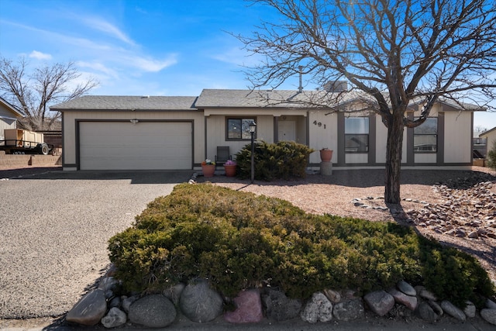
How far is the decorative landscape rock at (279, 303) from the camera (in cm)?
263.3
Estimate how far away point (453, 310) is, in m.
2.668
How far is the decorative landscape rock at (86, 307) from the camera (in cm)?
248.4
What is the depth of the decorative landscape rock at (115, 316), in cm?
250.4
